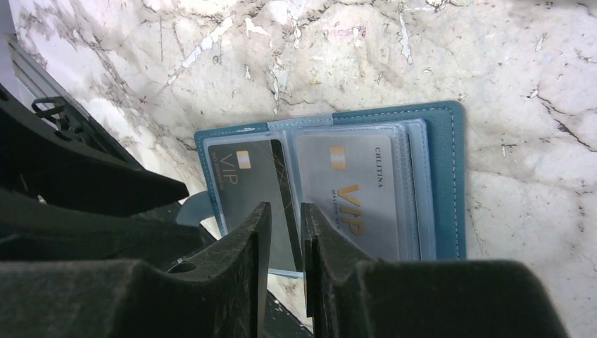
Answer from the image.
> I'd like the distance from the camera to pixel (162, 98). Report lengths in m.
Looks like 0.25 m.
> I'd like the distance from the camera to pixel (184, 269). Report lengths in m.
Looks like 0.07 m.
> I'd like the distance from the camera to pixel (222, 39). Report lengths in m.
Looks like 0.19 m.
